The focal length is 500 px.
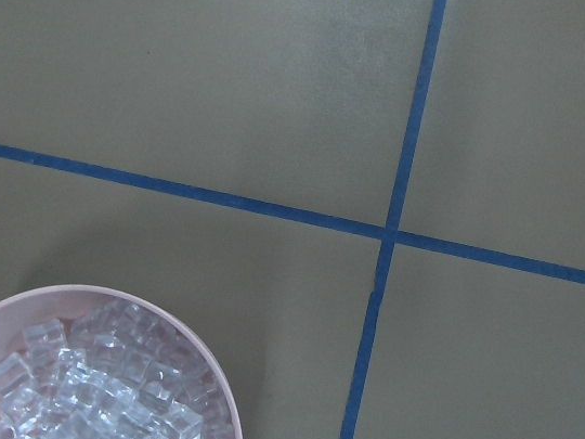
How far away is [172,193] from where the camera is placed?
1.295 ft

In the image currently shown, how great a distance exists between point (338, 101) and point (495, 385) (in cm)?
24.8

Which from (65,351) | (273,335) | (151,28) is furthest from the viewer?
(151,28)

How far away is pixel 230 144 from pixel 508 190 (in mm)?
219

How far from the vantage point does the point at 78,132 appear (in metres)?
0.401

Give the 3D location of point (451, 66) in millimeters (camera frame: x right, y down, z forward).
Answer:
(125, -120, 398)

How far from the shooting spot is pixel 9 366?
0.339 m

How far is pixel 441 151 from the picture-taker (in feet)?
1.286

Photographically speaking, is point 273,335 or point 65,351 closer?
point 65,351

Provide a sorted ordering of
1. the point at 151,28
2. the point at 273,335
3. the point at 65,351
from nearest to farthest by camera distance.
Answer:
the point at 65,351 < the point at 273,335 < the point at 151,28

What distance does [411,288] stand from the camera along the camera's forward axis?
383 mm

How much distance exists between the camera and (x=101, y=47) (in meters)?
0.407

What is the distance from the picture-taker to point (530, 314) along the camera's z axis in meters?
0.379

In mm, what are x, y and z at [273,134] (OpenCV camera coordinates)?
(-15, -67, 397)

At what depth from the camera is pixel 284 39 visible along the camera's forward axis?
404 millimetres

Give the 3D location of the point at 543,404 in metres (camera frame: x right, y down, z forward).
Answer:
(0.187, 0.138, 0.373)

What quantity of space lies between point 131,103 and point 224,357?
0.214 meters

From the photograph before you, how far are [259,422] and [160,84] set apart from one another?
276 mm

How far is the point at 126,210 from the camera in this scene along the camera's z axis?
39.4cm

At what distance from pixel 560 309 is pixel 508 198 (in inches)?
3.61

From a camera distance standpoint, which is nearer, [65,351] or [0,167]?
[65,351]

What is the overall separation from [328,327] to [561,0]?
31.7 centimetres

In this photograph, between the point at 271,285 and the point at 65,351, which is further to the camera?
the point at 271,285
